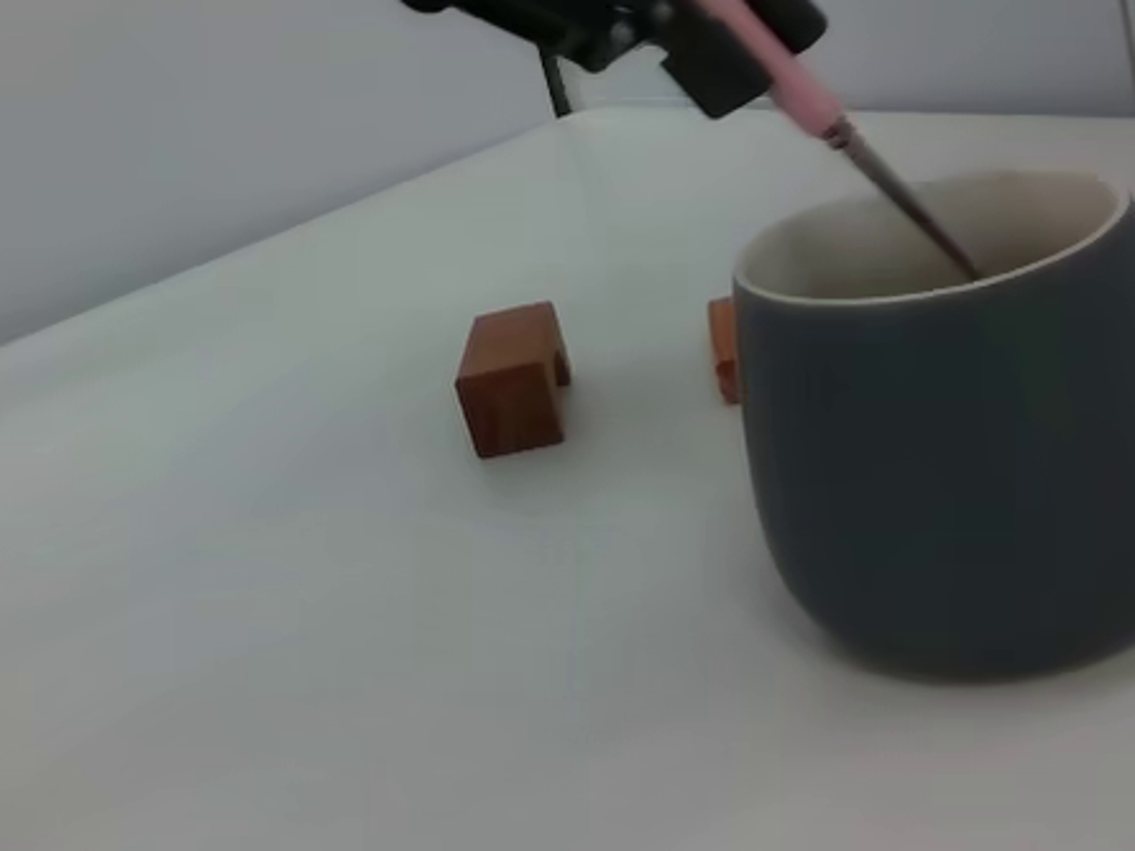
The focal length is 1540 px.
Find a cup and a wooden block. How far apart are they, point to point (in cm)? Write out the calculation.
Cup: pixel (965, 443), depth ≈ 30.1 cm
Wooden block: pixel (517, 366), depth ≈ 48.9 cm
Offset in the image plane ≈ 7.0 cm
Depth offset = 48.9 − 30.1 = 18.8 cm
Distance = √(offset in the image plane² + depth offset²) = √(7.0² + 18.8²) = 20.1 cm
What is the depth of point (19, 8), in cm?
84.6
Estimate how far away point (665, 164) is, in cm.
80.0
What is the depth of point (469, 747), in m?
0.35
